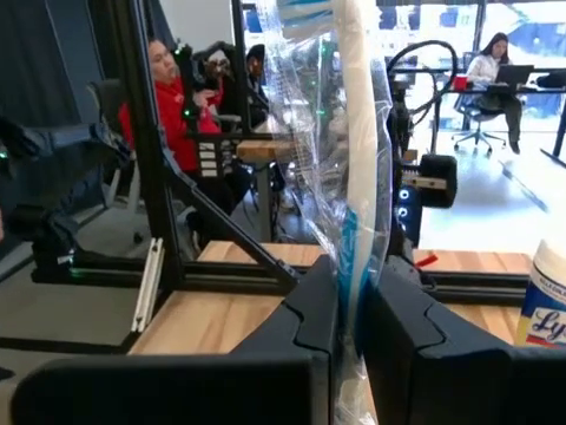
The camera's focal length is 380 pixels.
What distance separates the point at (351, 274) from the camera? Approx. 0.09 metres.
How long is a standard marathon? About 42.2 kilometres
For the spot at pixel (320, 203) and the spot at pixel (37, 71), whose distance to the camera is larger? The spot at pixel (37, 71).
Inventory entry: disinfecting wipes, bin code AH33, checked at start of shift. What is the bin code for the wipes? The bin code is AH33.
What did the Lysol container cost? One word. Unknown
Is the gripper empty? No, it is holding a clear plastic package.
which one closer to camera, the spot at pixel (31, 116) or the spot at pixel (217, 348)? The spot at pixel (217, 348).
Depth estimate for the spot at pixel (545, 185), please. Approx. 2.95 metres.
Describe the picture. A black gripper holds a clear plastic package with white and blue contents above a wooden table, with people seated in a workspace behind.
